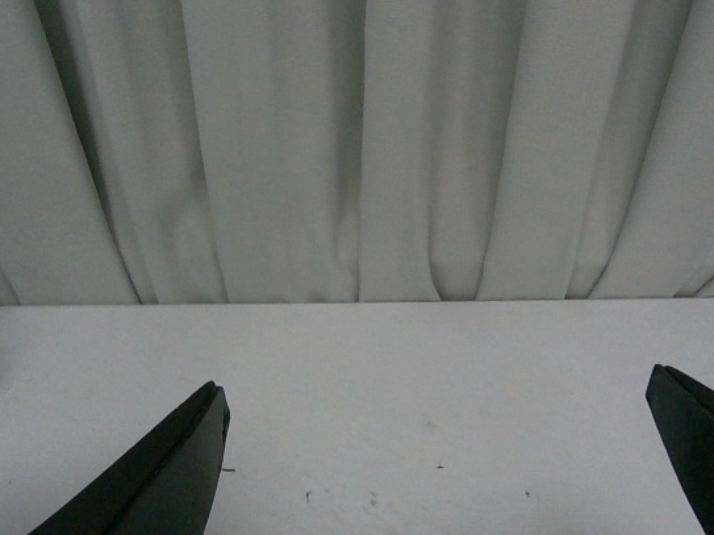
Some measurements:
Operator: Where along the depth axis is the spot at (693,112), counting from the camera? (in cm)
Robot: 41.8 cm
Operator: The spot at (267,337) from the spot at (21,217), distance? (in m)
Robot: 0.274 m
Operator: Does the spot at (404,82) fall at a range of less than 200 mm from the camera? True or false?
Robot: false
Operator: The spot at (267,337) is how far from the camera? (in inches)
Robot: 21.6 in
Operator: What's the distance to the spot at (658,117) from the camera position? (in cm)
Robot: 43.5 cm
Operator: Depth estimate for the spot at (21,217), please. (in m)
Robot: 0.532 m
